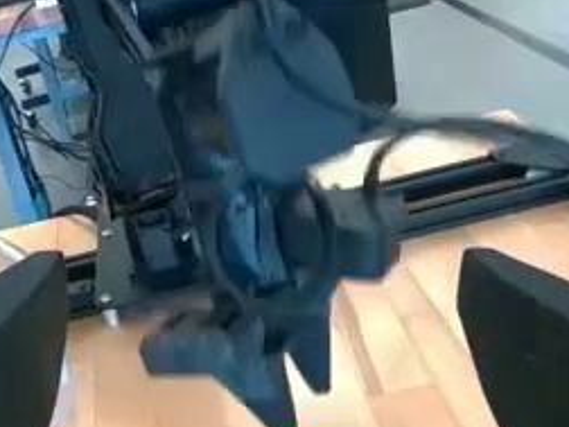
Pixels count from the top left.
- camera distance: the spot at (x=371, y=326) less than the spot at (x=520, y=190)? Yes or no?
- yes
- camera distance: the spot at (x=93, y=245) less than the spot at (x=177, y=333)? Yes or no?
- no
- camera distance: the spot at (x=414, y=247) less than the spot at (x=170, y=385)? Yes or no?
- no
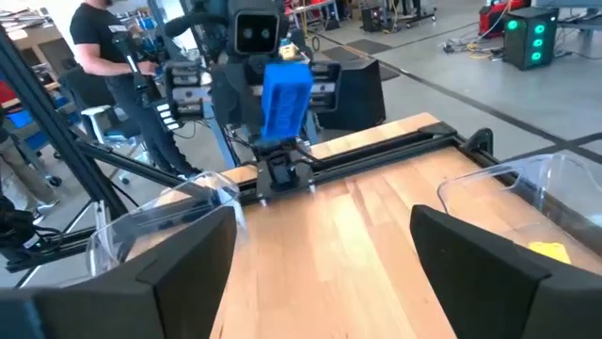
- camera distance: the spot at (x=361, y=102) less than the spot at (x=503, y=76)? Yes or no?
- yes
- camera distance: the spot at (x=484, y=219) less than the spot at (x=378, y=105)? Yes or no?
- yes
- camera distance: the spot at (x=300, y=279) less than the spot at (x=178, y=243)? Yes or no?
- no
